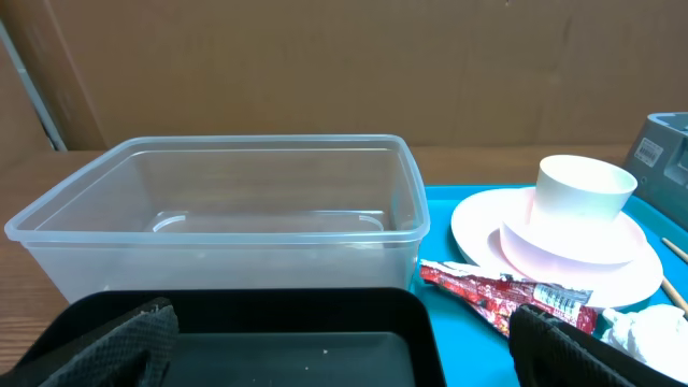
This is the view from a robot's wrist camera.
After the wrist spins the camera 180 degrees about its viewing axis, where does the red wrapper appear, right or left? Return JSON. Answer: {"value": "left"}
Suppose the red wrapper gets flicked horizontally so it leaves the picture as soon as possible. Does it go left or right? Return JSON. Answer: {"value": "right"}
